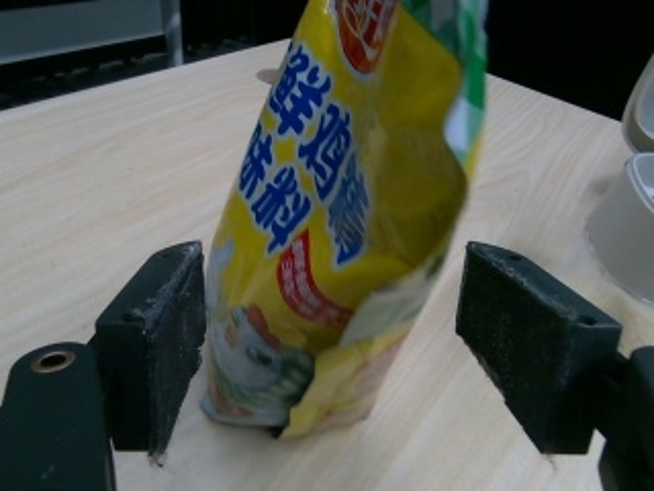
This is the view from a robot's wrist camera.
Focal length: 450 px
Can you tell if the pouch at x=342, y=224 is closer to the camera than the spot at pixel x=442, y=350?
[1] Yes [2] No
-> 1
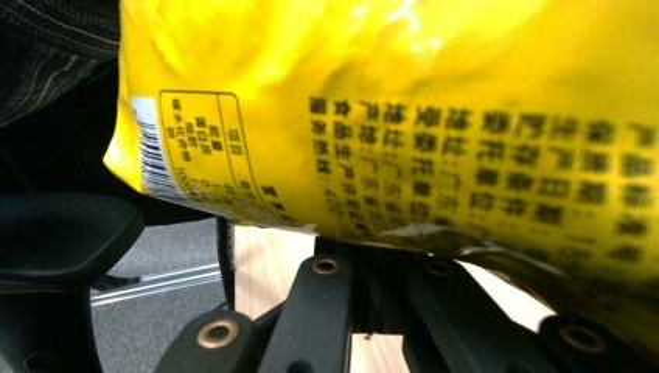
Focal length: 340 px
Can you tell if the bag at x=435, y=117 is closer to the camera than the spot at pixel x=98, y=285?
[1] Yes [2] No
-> 1
